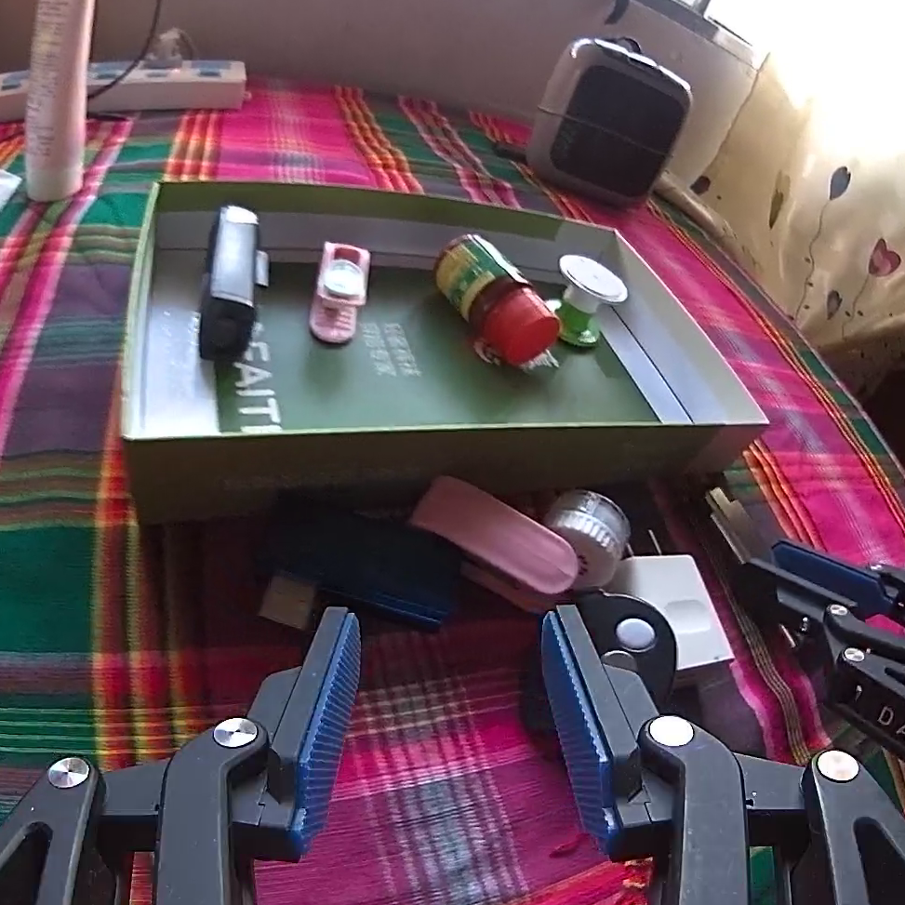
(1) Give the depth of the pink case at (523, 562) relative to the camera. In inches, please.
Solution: ~6.0 inches
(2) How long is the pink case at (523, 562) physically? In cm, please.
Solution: ~4.8 centimeters
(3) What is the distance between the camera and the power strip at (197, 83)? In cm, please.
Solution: ~32.4 centimeters
